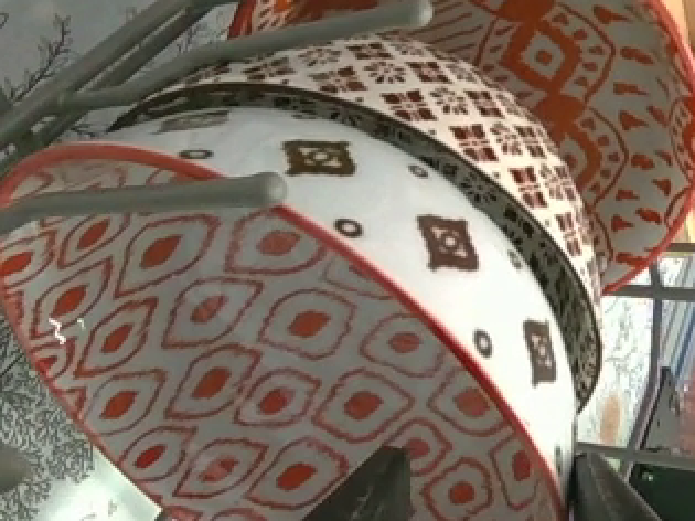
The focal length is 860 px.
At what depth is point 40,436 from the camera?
225 millimetres

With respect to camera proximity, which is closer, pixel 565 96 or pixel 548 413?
pixel 548 413

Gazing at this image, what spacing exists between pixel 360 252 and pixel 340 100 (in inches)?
1.39

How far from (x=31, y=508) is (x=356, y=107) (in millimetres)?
144

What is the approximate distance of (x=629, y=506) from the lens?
0.294 feet

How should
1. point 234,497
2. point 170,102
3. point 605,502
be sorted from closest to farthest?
point 605,502, point 170,102, point 234,497

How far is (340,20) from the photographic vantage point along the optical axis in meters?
0.151

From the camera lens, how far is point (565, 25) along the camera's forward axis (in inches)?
7.74

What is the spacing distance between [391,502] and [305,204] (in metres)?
0.044

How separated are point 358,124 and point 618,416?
504 millimetres

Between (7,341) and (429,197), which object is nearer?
(429,197)

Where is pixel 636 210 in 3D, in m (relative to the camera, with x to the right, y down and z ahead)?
(0.072, -0.013, 0.208)

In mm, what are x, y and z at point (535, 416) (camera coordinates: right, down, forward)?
(28, 23, 124)

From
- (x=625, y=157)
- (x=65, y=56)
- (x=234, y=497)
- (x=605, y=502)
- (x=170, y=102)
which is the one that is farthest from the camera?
(x=65, y=56)

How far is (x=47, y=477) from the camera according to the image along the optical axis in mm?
226

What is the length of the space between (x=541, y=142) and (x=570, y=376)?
0.162 ft

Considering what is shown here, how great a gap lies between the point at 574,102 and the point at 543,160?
0.053m

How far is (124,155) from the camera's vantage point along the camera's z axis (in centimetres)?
12.6

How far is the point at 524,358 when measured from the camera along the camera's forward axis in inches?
4.90

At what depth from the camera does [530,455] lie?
12.6 centimetres

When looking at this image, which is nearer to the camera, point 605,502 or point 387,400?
point 605,502

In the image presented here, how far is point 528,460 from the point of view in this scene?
128 millimetres

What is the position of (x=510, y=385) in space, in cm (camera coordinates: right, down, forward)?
(2.3, 1.8, 12.1)
